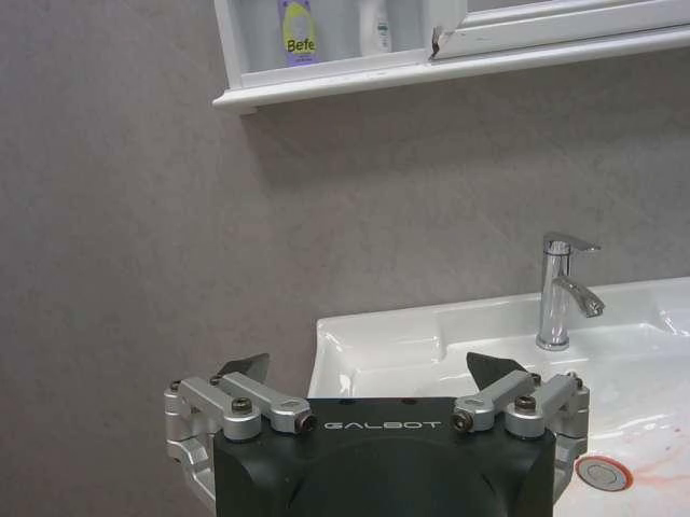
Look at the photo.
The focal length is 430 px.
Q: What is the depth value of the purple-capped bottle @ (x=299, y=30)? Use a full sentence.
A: The z-distance from the camera to the purple-capped bottle @ (x=299, y=30) is 571 millimeters.
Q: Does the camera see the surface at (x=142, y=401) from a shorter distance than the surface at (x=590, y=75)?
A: no
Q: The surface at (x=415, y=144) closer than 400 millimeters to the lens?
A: no
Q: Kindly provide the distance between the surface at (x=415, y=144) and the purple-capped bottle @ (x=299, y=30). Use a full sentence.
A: The segment joining the surface at (x=415, y=144) and the purple-capped bottle @ (x=299, y=30) has a length of 244 millimeters.
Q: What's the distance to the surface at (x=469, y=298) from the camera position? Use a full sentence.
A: The camera is separated from the surface at (x=469, y=298) by 758 millimeters.
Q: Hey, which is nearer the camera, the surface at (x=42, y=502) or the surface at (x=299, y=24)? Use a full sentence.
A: Between the surface at (x=42, y=502) and the surface at (x=299, y=24), the one more in the foreground is the surface at (x=299, y=24).
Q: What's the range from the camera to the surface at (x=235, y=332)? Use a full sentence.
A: Along the camera's viewing axis, the surface at (x=235, y=332) is 786 millimeters out.
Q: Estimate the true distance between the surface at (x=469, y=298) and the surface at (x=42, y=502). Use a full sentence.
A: Measured in 3D, the distance from the surface at (x=469, y=298) to the surface at (x=42, y=502) is 996 millimeters.
